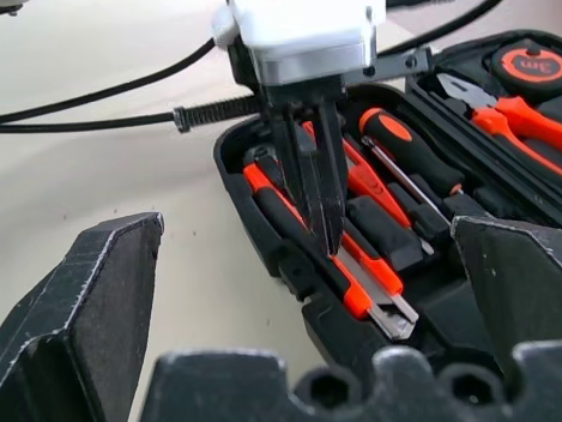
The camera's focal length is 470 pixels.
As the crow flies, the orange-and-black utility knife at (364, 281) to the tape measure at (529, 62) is 225 millimetres.
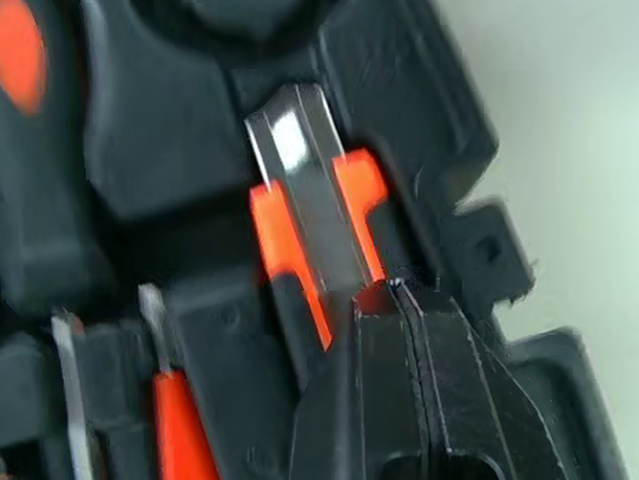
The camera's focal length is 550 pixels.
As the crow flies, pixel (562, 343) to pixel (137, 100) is 104 millimetres.
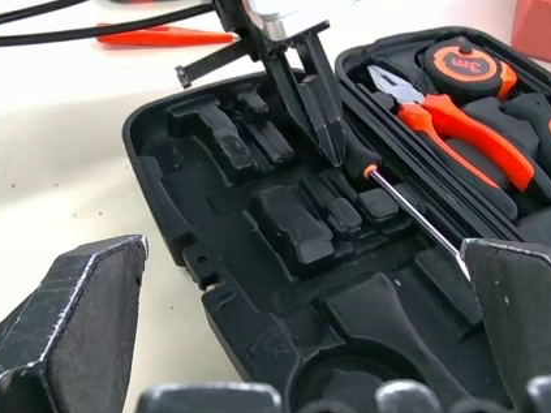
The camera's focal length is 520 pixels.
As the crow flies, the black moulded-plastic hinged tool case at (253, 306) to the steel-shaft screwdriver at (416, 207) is 107 millimetres.
